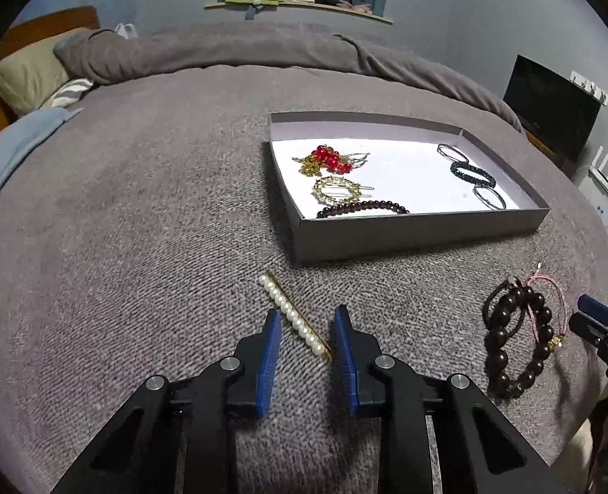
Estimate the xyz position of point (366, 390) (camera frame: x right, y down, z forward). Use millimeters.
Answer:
(19, 43, 65)

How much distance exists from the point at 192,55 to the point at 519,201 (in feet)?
2.848

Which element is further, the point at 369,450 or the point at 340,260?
the point at 340,260

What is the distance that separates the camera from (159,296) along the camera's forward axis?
0.122 meters

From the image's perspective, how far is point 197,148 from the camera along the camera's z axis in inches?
9.74

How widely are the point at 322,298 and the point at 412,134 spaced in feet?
0.915

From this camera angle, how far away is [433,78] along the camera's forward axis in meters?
0.619

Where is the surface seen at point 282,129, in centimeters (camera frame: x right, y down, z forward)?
(-2.4, -13.4, 26.5)

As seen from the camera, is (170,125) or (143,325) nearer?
(143,325)

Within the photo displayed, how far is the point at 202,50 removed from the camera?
546 millimetres

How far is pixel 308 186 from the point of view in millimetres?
211

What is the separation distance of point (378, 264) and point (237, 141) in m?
0.208

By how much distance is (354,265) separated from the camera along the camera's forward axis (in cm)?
15.4

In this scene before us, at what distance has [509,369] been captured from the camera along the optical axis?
0.108 m

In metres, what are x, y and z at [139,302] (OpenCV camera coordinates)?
(-0.092, 0.030, 0.116)

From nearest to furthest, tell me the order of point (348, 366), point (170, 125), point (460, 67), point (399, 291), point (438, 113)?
point (348, 366) → point (399, 291) → point (170, 125) → point (438, 113) → point (460, 67)

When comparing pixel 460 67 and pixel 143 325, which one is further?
pixel 460 67

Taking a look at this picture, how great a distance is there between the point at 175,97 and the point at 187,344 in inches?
18.89

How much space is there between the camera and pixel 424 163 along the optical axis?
0.265 metres

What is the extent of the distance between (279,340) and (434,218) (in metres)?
0.117

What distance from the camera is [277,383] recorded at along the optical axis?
0.328 ft

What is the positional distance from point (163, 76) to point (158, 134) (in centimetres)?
47.1

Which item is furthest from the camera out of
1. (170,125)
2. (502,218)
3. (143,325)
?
(170,125)
